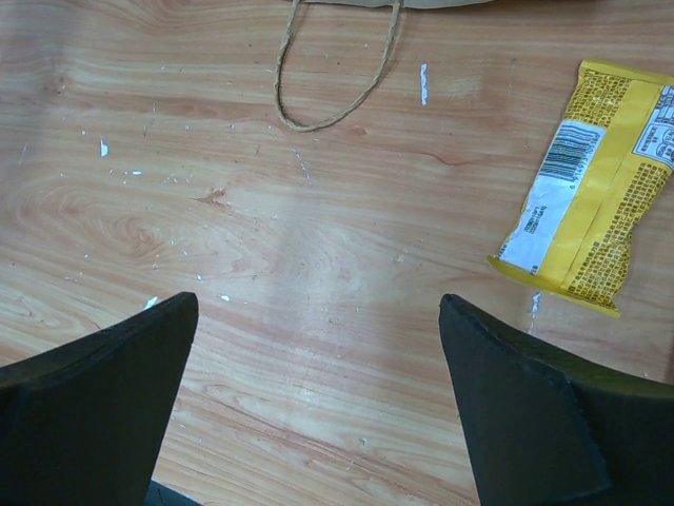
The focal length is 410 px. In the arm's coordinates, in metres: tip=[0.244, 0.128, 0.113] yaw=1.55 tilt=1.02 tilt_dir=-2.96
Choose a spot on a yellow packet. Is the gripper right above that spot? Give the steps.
Yellow packet: pixel (607, 166)
Going straight down, the gripper lands at: (376, 303)
Gap right in the image ≈ 0.118 m
Gap up in the image ≈ 0.065 m
Image right, in the arm's axes = (cos(yaw), sin(yaw)) = (cos(1.55), sin(1.55)) = (0.021, 1.000)
Image up, in the arm's axes = (-sin(yaw), cos(yaw)) = (-1.000, 0.021)
Move = gap right × image right + gap up × image up = 0.118 × (0.021, 1.000) + 0.065 × (-1.000, 0.021) = (-0.063, 0.119) m
Target = tip + move = (0.244, 0.128) + (-0.063, 0.119) = (0.181, 0.247) m
Distance to move = √((-0.063)² + 0.119²) = 0.135 m
Lined up (within 0.02 m)? 0.135 ≥ 0.02, so no
